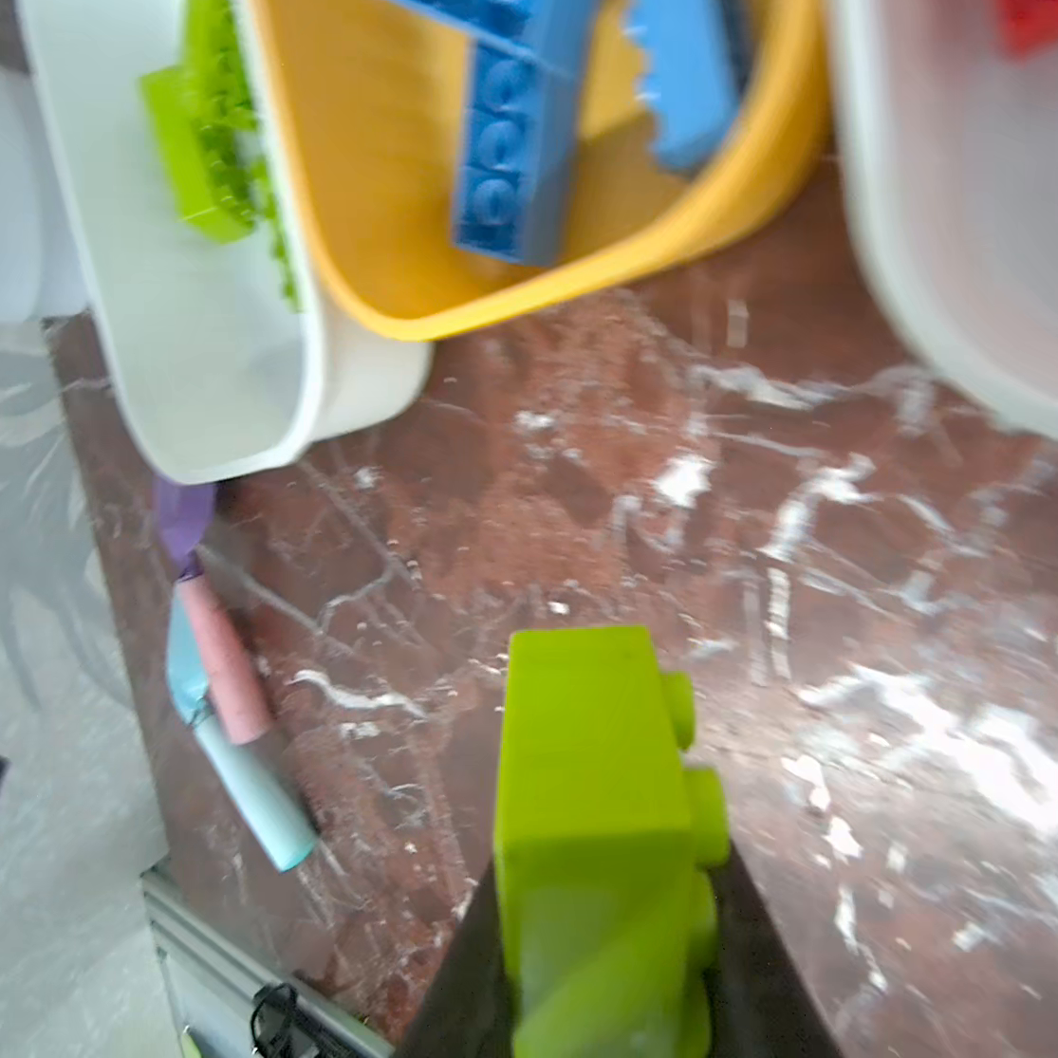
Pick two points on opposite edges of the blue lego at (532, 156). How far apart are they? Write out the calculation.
Actual span ≈ 3.7 cm
Edges: (464, 148), (572, 162)
Span in the image = √((572 - 464)² + (162 - 148)²) = 109 px
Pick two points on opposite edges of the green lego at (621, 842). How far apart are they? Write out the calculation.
Actual span ≈ 2.4 cm
Edges: (494, 842), (729, 842)
Span in the image = 729 - 494 = 235 px
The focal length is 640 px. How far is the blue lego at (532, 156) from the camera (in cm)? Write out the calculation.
Depth = focal length × actual span / span in the image = 640 × 3.7 / 109 = 21.7 cm
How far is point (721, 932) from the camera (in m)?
0.071
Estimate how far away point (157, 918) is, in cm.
61.7
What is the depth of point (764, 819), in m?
0.229
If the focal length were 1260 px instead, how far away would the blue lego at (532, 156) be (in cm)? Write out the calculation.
Depth = focal length × actual span / span in the image = 1260 × 3.7 / 109 = 42.8 cm
